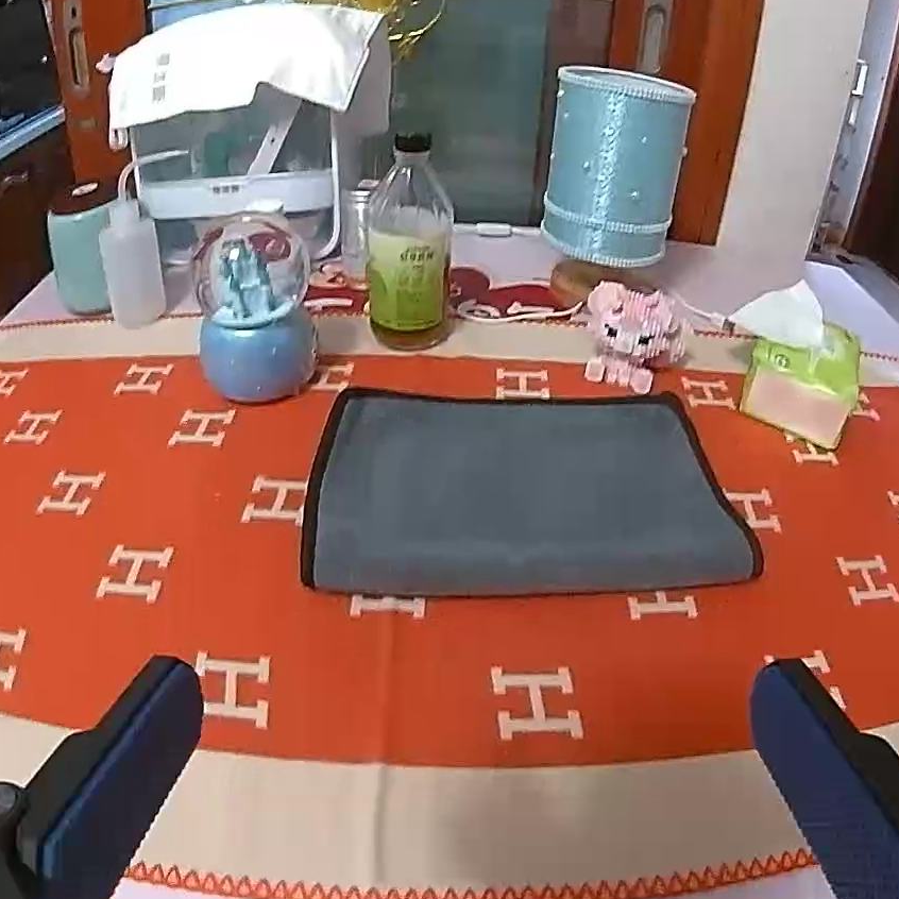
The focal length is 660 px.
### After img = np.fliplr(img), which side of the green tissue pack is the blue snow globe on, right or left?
Right.

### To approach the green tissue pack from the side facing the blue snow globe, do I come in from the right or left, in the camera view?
Left.

